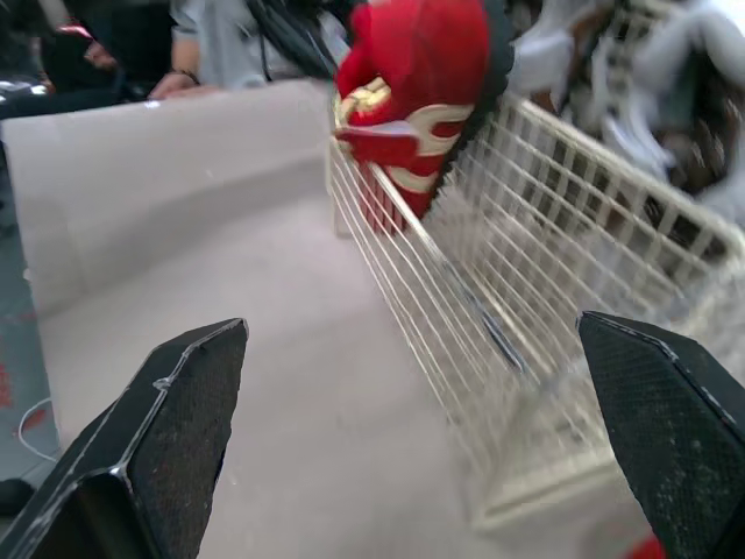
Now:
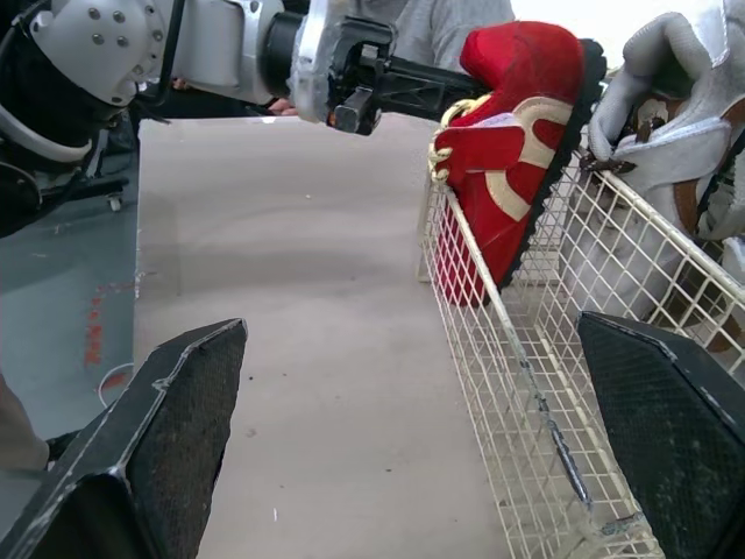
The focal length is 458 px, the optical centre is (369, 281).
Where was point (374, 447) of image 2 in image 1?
[323, 398]
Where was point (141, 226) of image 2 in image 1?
[26, 231]
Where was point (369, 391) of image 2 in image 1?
[308, 348]
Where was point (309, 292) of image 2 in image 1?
[228, 266]
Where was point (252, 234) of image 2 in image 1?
[156, 220]
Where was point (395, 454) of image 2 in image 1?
[345, 400]
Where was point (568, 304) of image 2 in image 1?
[483, 229]
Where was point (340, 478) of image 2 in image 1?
[294, 433]
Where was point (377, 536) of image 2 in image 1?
[342, 477]
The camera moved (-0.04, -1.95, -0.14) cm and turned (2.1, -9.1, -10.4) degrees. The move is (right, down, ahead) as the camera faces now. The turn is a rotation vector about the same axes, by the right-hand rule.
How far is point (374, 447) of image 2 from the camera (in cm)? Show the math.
Match in image 1: (323, 398)
Lens distortion: small
Without the rotation = (323, 398) rotated by (-2.1, 9.1, 10.4) degrees = (373, 411)
Parallax in y = 411 - 447 = -36 px
Pixels from centre = 411 - 281 = 130 px
Depth = (focal length * move down - pixels from centre * move ahead) / parallax = (458 * (-1.95) - 130 * (-0.14)) / (-36) = (-893.1 - (-18.2)) / (-36) = -874.9 / (-36) = 24.3 cm
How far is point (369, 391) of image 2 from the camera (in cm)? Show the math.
Match in image 1: (308, 348)
Lens distortion: small
Without the rotation = (308, 348) rotated by (-2.1, 9.1, 10.4) degrees = (368, 359)
Parallax in y = 359 - 391 = -32 px
Pixels from centre = 359 - 281 = 78 px
Depth = (focal length * move down - pixels from centre * move ahead) / parallax = (458 * (-1.95) - 78 * (-0.14)) / (-32) = (-893.1 - (-10.92)) / (-32) = -882.18 / (-32) = 27.6 cm
